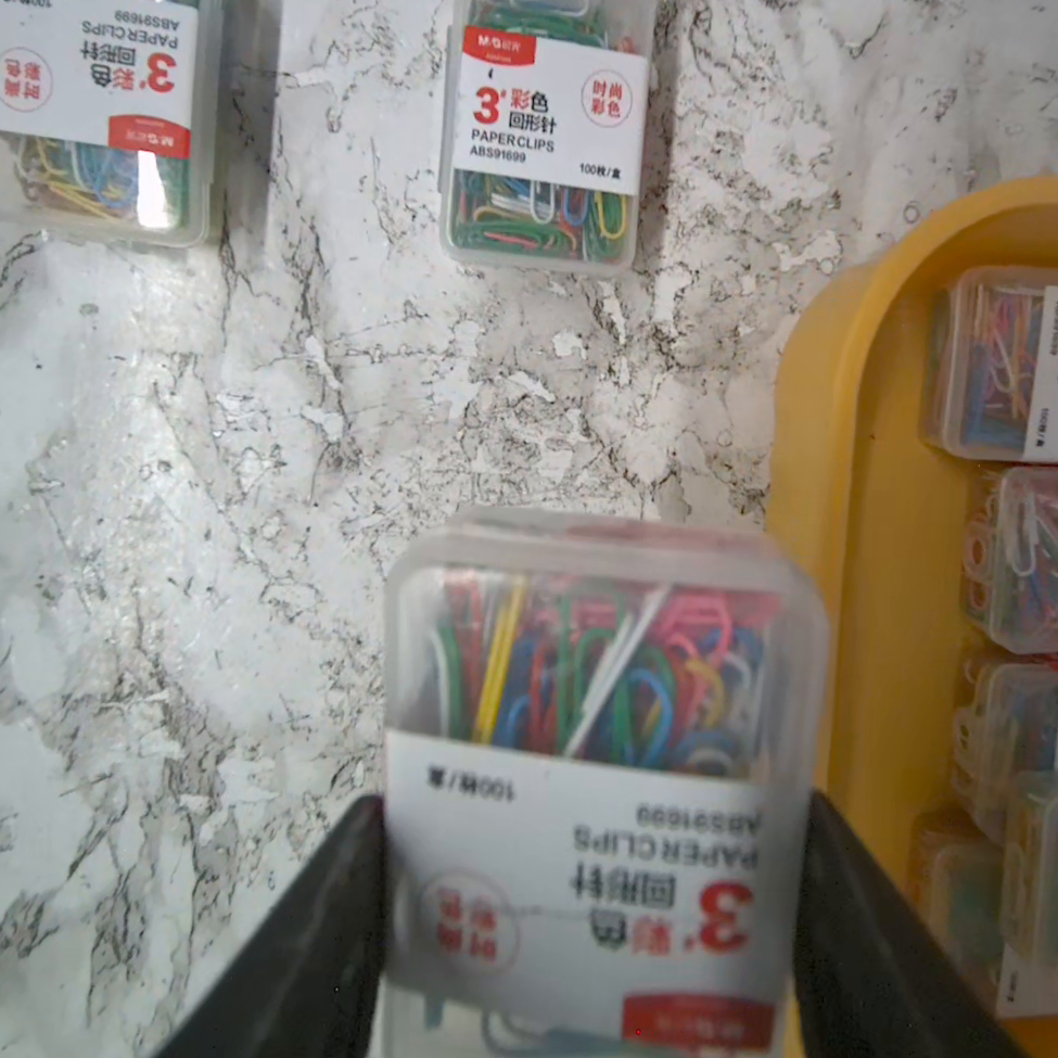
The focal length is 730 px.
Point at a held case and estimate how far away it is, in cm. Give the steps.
Position in the image: (589, 677)
Edges: (388, 801), (805, 805)
Span in the image = sqrt((805 - 388)^2 + (805 - 801)^2) = 417 px
True span ≈ 4.8 cm
Depth = focal length * true span / span in the image = 730 * 4.8 / 417 = 8.4 cm
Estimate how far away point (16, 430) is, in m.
0.196
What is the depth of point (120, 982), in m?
0.213
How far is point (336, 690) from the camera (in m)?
0.215
